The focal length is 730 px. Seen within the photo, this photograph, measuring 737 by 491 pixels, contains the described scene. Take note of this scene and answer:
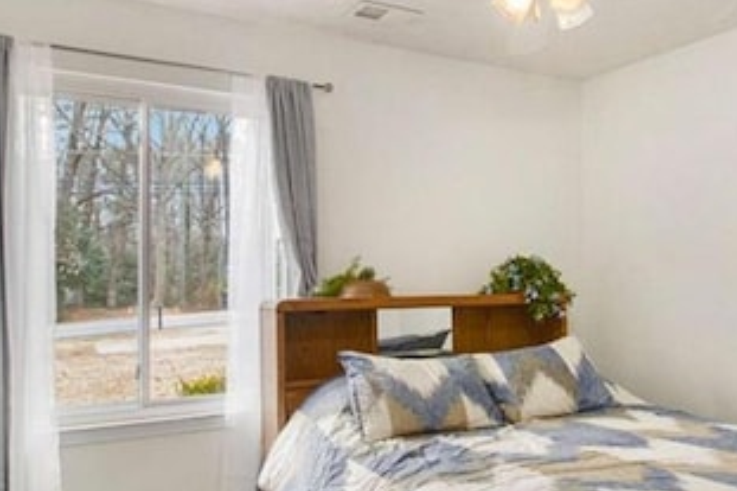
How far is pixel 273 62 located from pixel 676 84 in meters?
2.21

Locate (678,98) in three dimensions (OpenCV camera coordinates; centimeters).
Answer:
(176, -83, 395)

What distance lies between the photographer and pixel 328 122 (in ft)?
13.1

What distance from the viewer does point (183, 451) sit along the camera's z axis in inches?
144

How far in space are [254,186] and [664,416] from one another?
7.32 ft

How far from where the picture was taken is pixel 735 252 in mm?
3582

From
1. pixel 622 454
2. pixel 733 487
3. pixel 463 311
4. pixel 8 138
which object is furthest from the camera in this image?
pixel 463 311

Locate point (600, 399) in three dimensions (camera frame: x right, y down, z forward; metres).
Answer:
(1.10, 0.73, 3.31)

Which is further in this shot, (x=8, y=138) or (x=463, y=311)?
(x=463, y=311)

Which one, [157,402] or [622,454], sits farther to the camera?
[157,402]

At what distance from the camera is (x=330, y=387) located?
10.9 feet

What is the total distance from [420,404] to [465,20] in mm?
1947

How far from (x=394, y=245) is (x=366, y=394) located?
1330mm

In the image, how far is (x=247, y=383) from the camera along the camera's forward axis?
3.69 metres

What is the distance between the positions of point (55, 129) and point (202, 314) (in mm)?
1053

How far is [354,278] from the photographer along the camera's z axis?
3679 mm

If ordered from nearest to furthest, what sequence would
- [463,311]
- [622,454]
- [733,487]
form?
[733,487], [622,454], [463,311]

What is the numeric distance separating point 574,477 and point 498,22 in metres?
2.39

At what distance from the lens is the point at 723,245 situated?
365 cm

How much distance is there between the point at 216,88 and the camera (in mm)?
3772

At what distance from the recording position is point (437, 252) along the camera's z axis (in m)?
4.23

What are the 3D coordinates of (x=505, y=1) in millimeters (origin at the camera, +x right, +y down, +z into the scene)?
(426, -741, 2221)

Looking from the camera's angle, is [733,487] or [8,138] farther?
[8,138]
